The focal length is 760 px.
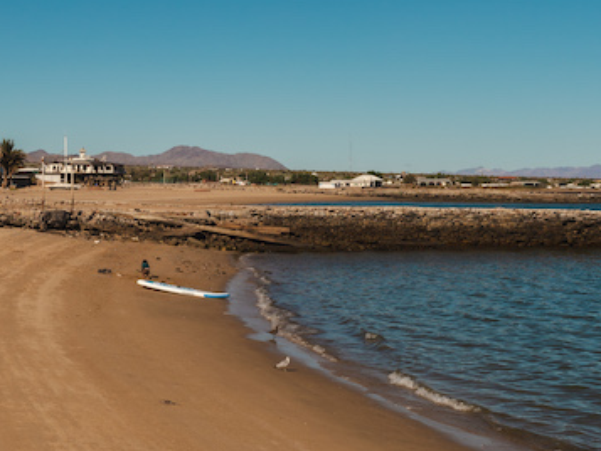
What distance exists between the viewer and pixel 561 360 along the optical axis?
1813cm

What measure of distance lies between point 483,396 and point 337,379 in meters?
2.55

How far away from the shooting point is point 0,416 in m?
9.20

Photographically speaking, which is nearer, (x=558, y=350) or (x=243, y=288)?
(x=558, y=350)

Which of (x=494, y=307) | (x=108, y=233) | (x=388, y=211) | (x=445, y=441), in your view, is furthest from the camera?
(x=388, y=211)

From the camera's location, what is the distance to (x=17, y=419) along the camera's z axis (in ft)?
30.1

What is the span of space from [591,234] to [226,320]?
4832 cm

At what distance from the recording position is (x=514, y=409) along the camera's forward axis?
13.6m

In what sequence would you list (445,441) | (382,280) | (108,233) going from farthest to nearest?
(108,233)
(382,280)
(445,441)

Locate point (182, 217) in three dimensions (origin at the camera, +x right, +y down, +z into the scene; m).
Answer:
(-7.69, -0.47, 48.64)

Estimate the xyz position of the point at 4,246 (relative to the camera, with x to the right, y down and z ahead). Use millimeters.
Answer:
(-12368, 908, 30184)

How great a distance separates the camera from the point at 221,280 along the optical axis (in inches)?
1155

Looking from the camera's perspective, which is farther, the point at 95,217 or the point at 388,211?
the point at 388,211

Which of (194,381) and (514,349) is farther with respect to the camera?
(514,349)

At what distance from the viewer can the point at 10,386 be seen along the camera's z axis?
10.7m

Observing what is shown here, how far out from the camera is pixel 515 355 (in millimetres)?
18362

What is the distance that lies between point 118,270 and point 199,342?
12.5 m

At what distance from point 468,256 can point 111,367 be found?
3664 cm

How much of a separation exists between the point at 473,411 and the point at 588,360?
6289mm

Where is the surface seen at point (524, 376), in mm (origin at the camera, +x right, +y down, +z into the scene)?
(4326, 3001, 16286)

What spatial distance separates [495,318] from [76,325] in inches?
510

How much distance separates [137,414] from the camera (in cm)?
1020

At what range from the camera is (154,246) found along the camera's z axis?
3850 cm
